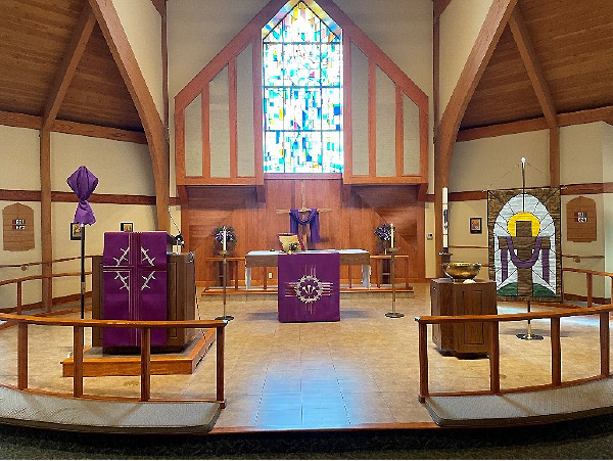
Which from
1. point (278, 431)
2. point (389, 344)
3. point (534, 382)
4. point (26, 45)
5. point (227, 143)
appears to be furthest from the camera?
point (227, 143)

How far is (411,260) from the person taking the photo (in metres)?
11.9

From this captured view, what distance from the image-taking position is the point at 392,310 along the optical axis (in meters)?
8.48

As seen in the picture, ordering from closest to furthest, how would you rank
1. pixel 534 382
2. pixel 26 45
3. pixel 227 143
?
pixel 534 382
pixel 26 45
pixel 227 143

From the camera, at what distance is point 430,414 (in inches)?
150

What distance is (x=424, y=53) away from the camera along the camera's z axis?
11.6 metres

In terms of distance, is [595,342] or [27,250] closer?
[595,342]

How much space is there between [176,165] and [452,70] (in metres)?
6.43

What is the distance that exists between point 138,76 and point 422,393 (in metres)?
8.17

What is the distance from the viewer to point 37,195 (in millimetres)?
9555

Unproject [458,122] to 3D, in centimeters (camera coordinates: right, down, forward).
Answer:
(317, -226, 1030)

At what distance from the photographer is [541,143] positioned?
10422 mm

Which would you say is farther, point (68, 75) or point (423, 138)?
point (423, 138)

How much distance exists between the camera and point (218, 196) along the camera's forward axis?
1165cm

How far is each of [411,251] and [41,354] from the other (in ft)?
27.1

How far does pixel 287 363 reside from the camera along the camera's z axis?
5445mm

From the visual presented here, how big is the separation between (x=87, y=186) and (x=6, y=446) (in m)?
3.27

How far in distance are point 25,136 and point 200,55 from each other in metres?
4.24

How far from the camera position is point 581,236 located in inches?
377

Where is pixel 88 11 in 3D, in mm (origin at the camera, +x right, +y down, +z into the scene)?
(-3584, -3593, 8102)

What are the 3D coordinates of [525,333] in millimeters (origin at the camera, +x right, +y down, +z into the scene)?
(3070, 1446, 6906)

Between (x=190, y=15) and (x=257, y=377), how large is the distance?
948 cm

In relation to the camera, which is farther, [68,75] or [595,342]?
[68,75]
